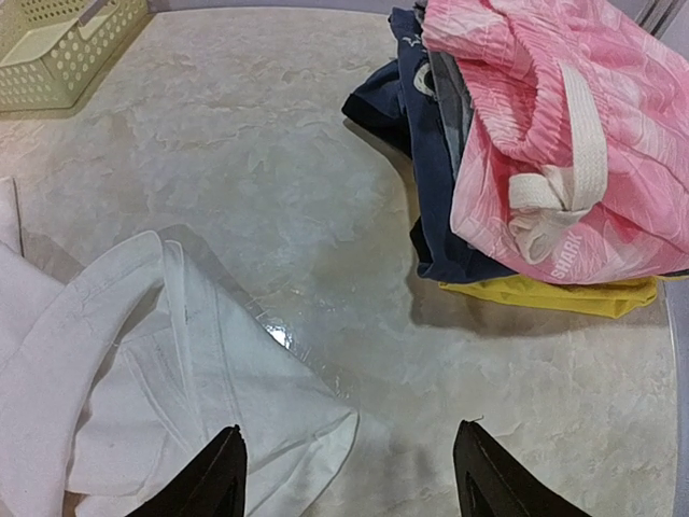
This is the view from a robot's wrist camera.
how far in front of the tool tip is the white cloth at pixel column 130, row 361, along the approach
Answer: 3.2 inches from the fingertips.
What is the forward (approach-axis) distance from the jaw tips to the basket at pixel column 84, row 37?
Answer: 11.0 inches along the approach axis.
Does the basket appear on the left or right relative to the tool tip?
Answer: Easy: left.
Is the white cloth at pixel column 130, row 361 left or right of the gripper, and by how much?
Answer: 5.1 inches to the left, approximately.
